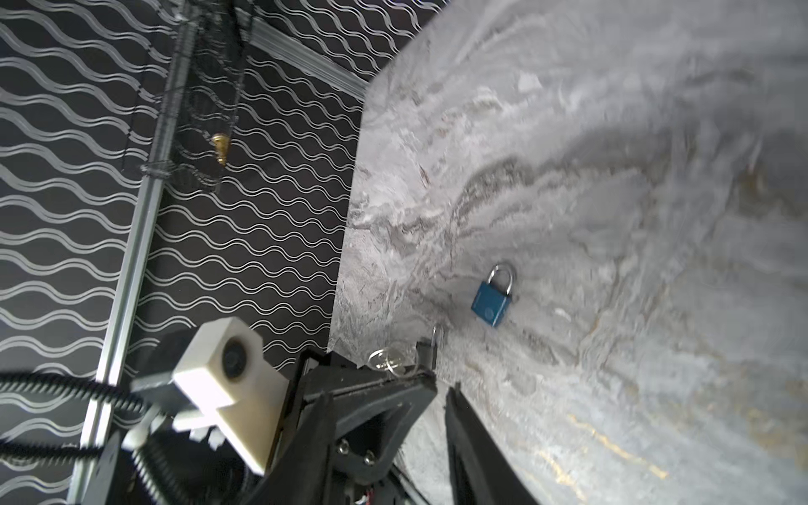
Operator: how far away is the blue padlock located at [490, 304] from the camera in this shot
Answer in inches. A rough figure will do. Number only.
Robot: 12
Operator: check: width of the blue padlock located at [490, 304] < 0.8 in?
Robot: Nope.
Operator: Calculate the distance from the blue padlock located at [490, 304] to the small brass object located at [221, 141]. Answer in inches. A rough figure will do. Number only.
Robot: 20
